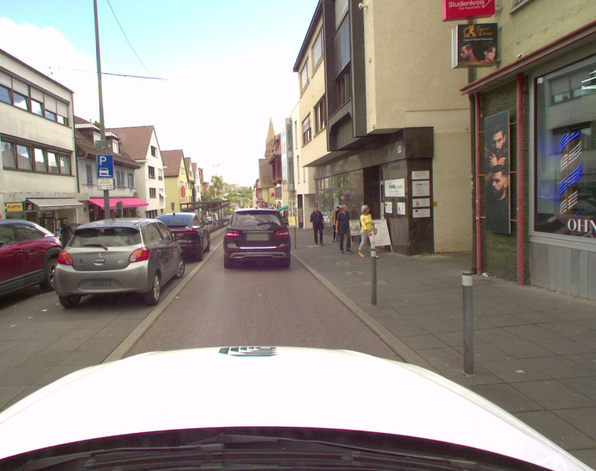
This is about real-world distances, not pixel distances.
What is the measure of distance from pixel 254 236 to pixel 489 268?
528cm

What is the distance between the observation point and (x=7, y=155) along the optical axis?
16.4m

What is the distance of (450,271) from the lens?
8.25 meters

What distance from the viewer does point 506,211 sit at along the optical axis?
22.4ft

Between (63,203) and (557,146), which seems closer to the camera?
(557,146)

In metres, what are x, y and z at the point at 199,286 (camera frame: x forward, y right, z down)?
(7.34, -2.13, 1.07)

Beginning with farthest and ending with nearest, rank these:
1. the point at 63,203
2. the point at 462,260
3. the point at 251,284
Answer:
the point at 63,203, the point at 462,260, the point at 251,284

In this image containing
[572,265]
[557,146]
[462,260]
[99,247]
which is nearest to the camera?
[99,247]

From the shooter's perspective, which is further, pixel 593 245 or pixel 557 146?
pixel 557 146

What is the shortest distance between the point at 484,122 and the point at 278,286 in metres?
5.04

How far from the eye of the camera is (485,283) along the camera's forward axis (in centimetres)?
686

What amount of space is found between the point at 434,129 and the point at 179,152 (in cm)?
5872

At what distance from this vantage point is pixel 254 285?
24.6ft

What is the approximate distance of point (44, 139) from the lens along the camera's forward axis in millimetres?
19084

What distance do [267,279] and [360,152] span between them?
25.4 ft

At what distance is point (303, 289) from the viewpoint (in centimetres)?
717

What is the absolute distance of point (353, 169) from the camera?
15161 millimetres

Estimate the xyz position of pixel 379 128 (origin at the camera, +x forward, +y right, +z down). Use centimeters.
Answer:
(1052, 227, -307)

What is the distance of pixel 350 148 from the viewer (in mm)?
14615

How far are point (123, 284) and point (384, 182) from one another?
9.28 m

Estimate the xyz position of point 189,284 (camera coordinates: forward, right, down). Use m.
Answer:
(7.40, -2.38, 1.06)

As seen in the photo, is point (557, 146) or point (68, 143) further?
point (68, 143)

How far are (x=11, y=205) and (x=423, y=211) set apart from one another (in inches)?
736
